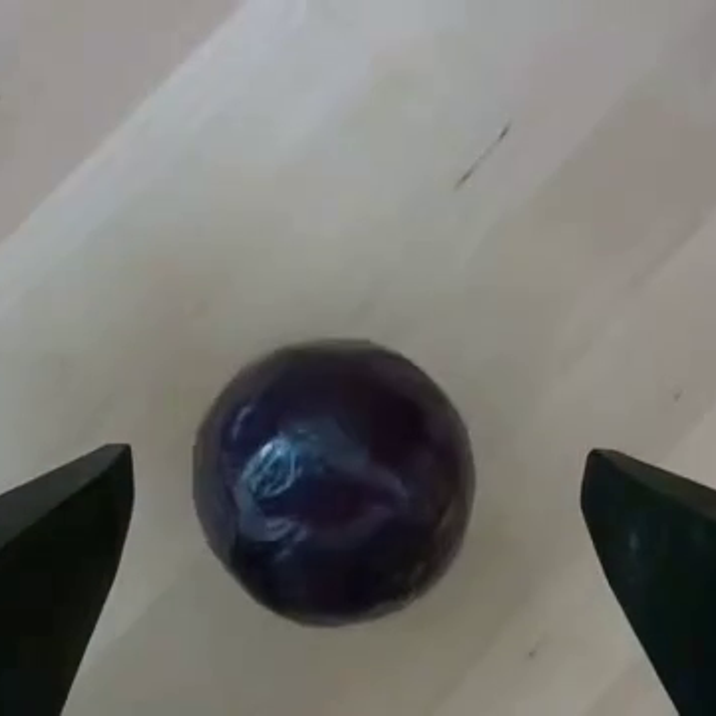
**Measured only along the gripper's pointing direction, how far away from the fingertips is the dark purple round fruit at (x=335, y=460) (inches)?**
0.8

